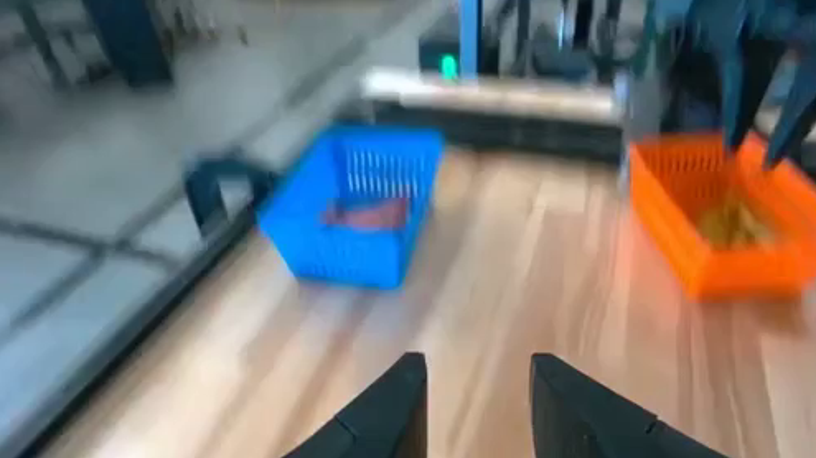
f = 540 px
Q: If the jaws kept going straight ahead, would they pass within 4 centimetres of the blue basket at pixel column 353, row 201? Write 1 for yes and 0 for no.
A: 0
Q: Project the fingertip-to-blue basket at pixel column 353, row 201 vector onto the approach axis: how long is it? A rough figure will do.
A: 41 centimetres
